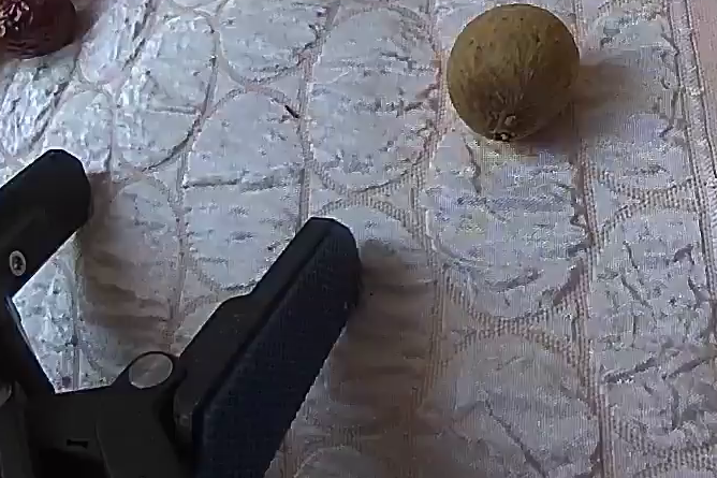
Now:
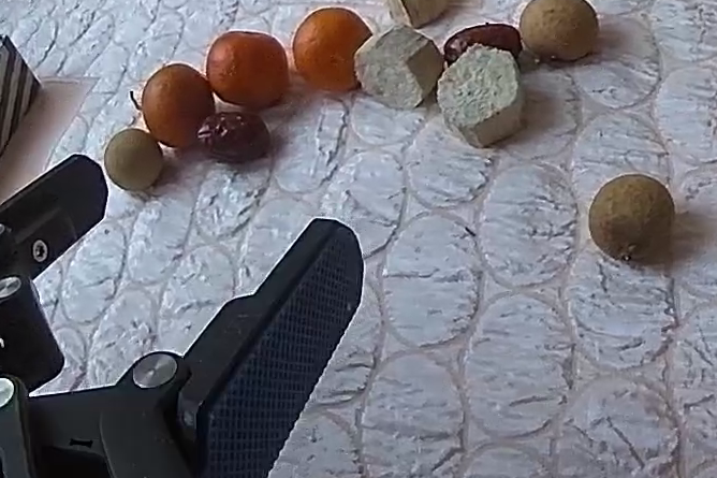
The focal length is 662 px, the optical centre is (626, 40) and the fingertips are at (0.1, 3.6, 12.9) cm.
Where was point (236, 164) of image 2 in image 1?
[42, 56]
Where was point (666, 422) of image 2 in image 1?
[578, 407]
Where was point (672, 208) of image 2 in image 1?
[575, 57]
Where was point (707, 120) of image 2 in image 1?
out of view
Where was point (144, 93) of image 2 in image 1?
out of view
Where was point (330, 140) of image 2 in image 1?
[138, 8]
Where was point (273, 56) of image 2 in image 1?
out of view
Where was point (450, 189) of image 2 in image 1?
[269, 53]
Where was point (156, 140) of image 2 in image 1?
out of view
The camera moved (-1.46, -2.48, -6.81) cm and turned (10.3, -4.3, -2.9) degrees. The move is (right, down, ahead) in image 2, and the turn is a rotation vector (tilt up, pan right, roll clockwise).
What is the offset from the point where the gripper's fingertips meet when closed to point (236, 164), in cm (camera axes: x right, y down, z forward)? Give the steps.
In image 1: (42, 56)
Lens distortion: too large to triangulate
Depth by eye ≈ 21.6 cm
Right of the camera ≈ -14.7 cm
Down from the camera ≈ 4.7 cm
From the fingertips = (right, down, depth) − fingertips = (-14.7, 4.7, 21.6) − (0.1, 3.6, 12.9) = (-14.8, 1.1, 8.7) cm
Would the fingertips close on that exact spot? no
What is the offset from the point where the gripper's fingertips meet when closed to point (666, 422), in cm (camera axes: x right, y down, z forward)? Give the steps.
In image 1: (578, 407)
Lens distortion: too large to triangulate
Depth by eye ≈ 15.1 cm
Right of the camera ≈ 1.0 cm
Down from the camera ≈ 9.9 cm
From the fingertips = (right, down, depth) − fingertips = (1.0, 9.9, 15.1) − (0.1, 3.6, 12.9) = (0.9, 6.3, 2.2) cm
Would the fingertips close on that exact spot? no
